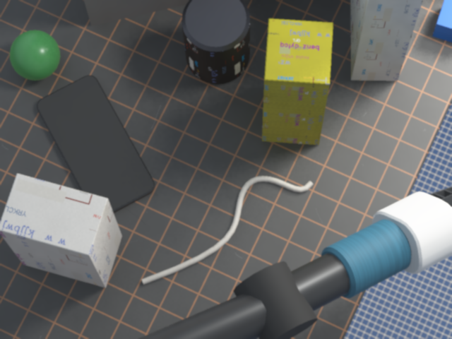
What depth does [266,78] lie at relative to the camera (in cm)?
132.5

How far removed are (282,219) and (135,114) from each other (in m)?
0.208

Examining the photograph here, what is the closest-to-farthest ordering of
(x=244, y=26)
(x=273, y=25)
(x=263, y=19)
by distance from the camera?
(x=273, y=25) → (x=244, y=26) → (x=263, y=19)

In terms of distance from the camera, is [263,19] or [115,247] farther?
[263,19]

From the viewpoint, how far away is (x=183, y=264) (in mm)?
1472

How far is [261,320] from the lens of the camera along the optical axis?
1191 mm

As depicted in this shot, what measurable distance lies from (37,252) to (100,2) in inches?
11.98

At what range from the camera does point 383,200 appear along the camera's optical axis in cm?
149.6

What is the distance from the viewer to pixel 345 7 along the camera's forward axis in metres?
1.562

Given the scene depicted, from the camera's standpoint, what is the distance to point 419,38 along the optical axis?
61.02 inches

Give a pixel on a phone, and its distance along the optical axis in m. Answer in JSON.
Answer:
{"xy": [95, 143], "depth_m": 1.511}

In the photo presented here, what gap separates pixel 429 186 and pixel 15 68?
3.182 ft

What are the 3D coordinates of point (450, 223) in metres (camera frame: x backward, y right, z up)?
(-1.267, 0.212, -0.051)

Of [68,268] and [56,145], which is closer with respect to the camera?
[68,268]

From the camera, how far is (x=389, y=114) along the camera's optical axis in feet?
5.001

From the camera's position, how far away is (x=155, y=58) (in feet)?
5.077

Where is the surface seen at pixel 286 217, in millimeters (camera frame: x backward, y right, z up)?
(-1492, 67, -54)

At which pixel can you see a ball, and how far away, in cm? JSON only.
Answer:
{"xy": [34, 55], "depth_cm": 149.2}

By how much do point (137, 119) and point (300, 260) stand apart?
247mm
